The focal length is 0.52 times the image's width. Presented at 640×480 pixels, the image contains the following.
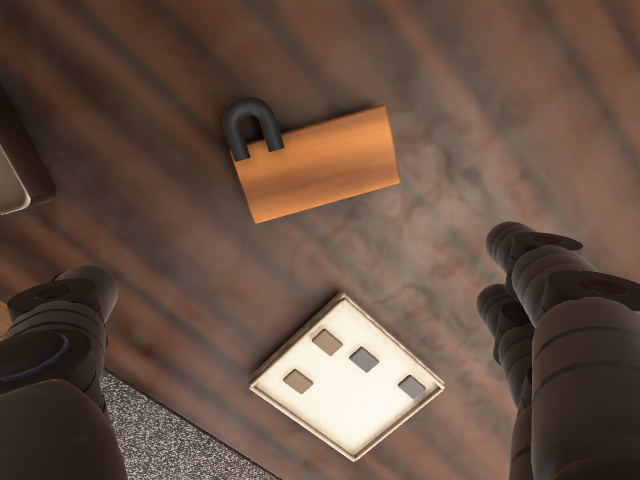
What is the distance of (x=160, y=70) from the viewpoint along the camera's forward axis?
25.7cm

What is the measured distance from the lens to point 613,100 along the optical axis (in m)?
0.288

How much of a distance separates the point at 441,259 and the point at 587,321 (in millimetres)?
258

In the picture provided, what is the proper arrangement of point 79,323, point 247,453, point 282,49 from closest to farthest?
point 79,323, point 282,49, point 247,453

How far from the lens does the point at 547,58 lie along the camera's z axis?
0.900 feet

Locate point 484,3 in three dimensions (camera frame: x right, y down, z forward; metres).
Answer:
(0.123, -0.177, 0.259)

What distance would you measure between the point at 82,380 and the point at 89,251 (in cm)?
25.6

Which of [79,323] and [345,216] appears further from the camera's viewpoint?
[345,216]

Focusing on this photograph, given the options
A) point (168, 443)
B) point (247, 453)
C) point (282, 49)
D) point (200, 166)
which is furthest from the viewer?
point (168, 443)

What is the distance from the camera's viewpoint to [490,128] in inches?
11.34

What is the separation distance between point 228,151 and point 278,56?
0.266ft

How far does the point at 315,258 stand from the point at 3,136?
243mm

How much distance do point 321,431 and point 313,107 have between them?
314 mm

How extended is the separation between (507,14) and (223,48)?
0.216 m

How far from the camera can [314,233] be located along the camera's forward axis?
1.001 feet

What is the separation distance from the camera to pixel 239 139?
0.245 meters

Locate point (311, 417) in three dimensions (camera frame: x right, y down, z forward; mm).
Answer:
(-9, 180, 351)

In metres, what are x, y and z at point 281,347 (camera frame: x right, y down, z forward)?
(-0.037, 0.102, 0.328)

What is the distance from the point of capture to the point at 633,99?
0.949 ft

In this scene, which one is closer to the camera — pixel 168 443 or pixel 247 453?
pixel 247 453

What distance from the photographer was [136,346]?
327 mm

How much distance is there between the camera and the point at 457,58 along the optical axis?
26.9 cm

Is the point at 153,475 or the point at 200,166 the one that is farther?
the point at 153,475
